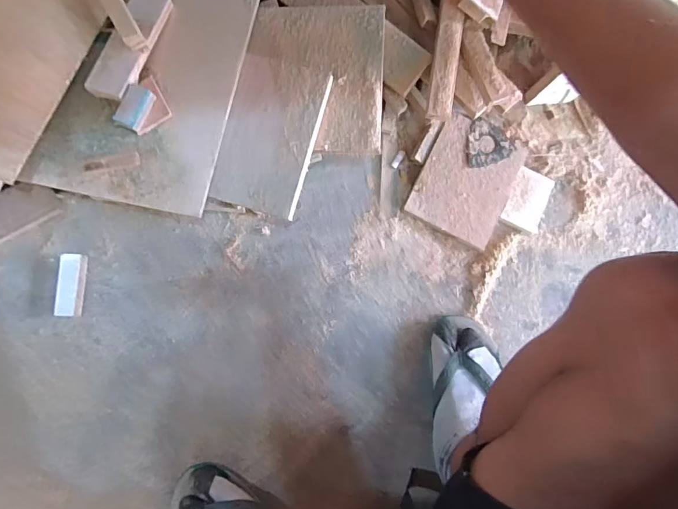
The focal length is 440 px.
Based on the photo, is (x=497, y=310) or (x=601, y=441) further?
(x=497, y=310)

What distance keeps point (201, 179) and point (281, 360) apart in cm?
26.4

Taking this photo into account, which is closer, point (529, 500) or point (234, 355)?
point (529, 500)

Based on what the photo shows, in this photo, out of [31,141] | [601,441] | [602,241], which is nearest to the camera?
[601,441]

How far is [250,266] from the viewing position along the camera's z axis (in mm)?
626

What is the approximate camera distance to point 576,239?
2.184 feet

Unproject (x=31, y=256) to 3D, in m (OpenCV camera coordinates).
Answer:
(-0.412, 0.002, 0.610)

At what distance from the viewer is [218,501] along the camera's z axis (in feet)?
1.861

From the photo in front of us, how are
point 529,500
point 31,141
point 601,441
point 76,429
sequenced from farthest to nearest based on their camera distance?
point 76,429 → point 31,141 → point 529,500 → point 601,441

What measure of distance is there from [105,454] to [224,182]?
1.289 ft

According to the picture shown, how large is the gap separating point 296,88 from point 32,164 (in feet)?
1.159

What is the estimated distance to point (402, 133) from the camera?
66.0cm

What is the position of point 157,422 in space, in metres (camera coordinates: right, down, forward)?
(-0.242, 0.226, 0.600)

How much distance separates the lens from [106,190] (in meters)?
0.564

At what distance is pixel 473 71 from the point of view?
579mm

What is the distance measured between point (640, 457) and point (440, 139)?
503 mm

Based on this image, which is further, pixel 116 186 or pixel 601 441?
pixel 116 186

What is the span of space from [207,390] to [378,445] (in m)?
0.249

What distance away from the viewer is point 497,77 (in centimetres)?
57.2

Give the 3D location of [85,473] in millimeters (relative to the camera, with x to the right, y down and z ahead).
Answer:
(-332, 287, 590)

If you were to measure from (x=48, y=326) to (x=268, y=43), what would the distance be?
0.475 m

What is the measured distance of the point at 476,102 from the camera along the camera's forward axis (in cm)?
59.8

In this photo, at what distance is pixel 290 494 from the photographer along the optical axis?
59.4cm
